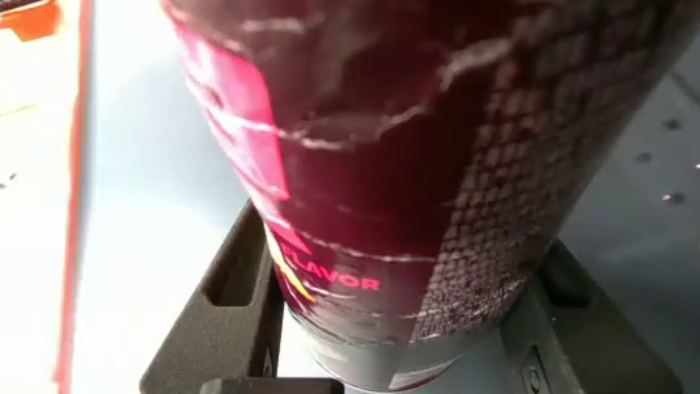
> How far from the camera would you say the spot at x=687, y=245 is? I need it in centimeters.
17.4 centimeters
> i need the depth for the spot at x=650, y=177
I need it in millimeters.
184 millimeters
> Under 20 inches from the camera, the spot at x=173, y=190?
yep
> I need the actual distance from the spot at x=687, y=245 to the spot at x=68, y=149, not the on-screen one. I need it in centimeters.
33.8 centimeters
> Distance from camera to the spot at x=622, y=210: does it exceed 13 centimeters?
yep
